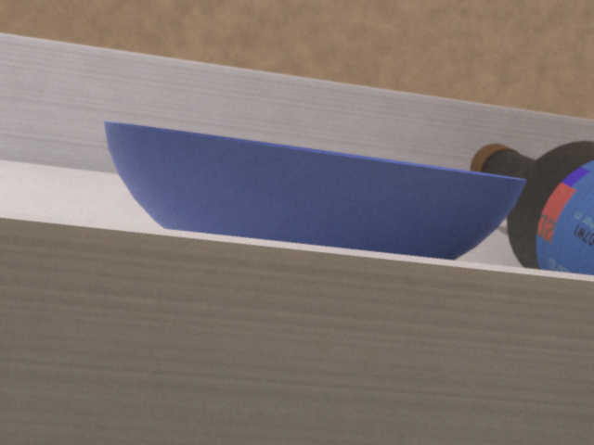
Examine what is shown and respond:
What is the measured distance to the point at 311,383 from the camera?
243 millimetres

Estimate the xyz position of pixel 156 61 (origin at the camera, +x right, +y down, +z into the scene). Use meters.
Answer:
(-0.082, -0.094, 0.607)

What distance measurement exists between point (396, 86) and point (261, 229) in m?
3.36

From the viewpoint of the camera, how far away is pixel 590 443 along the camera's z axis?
0.26 meters

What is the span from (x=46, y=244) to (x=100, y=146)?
0.40 m

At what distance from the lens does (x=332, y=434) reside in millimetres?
248

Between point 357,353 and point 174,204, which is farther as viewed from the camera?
point 174,204

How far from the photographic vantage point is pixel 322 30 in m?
3.58

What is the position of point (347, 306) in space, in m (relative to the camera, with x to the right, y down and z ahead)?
(0.012, 0.019, 0.240)

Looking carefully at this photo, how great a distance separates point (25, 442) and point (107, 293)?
39mm

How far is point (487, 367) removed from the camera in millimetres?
251

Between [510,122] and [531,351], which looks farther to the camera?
[510,122]

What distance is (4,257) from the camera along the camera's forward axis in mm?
222

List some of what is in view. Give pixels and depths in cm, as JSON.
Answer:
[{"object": "bowl", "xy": [307, 193], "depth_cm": 27.6}]

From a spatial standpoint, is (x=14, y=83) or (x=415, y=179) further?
(x=14, y=83)

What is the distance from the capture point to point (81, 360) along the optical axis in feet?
0.76

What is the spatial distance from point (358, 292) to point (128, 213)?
0.31m

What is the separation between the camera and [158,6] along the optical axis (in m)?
3.63
